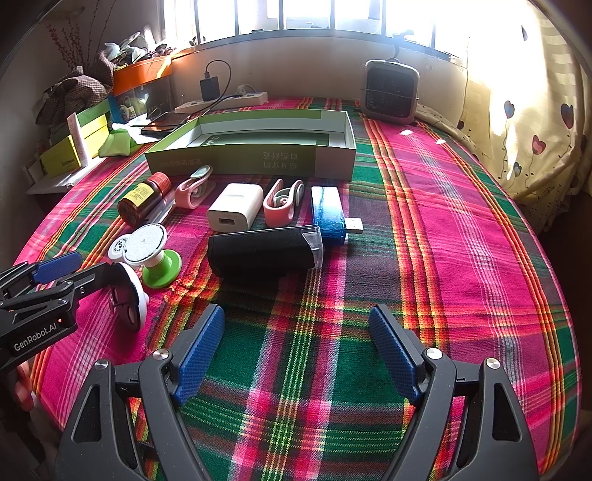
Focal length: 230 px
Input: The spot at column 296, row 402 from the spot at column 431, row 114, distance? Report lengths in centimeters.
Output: approx. 65.3 cm
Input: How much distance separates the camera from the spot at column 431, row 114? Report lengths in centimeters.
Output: approx. 43.7 cm
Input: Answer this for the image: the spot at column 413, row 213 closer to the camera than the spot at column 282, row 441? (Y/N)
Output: N
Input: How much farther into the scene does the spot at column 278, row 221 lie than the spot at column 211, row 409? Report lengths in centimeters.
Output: approx. 8.0 cm
